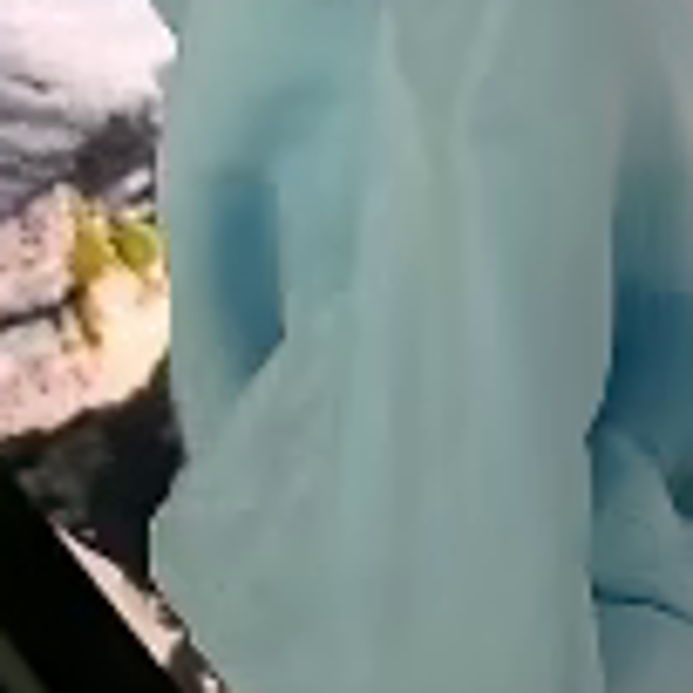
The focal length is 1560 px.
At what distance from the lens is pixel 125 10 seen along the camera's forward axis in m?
0.642

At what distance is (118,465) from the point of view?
0.595 metres

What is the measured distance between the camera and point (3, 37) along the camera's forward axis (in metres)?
0.647

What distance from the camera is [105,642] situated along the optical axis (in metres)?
0.575

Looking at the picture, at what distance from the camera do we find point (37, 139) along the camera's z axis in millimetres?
637

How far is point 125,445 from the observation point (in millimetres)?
597

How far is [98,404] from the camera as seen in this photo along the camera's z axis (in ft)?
1.981
